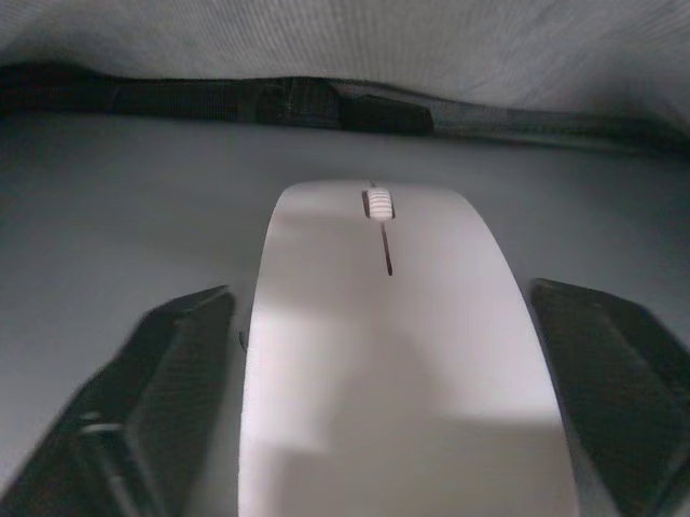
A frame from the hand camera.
viewer distance to the point at [223, 303]	96 millimetres
closer to camera (the point at [546, 301] vs the point at [658, 347])	the point at [658, 347]
the point at [408, 242] z distance from camera	98 millimetres
the point at [577, 310] z-depth	84 millimetres
the point at [363, 318] depth value	82 millimetres
depth reading for the point at [389, 250]	96 millimetres
